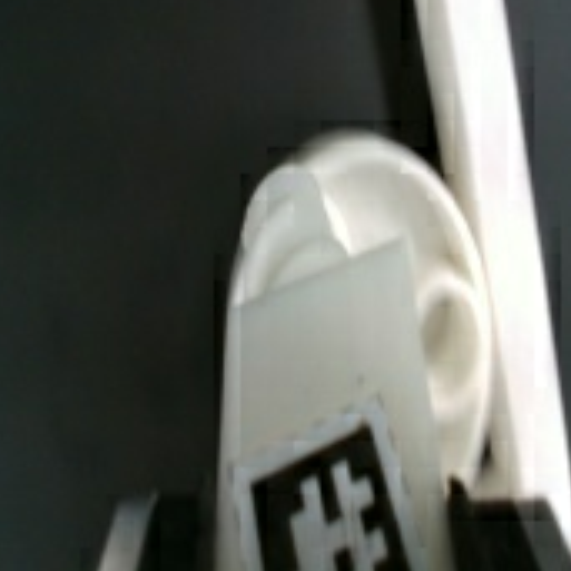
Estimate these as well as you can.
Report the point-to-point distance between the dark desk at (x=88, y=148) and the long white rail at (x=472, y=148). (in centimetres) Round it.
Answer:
15
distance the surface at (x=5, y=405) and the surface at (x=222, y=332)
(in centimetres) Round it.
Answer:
9
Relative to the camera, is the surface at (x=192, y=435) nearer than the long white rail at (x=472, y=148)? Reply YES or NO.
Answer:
NO
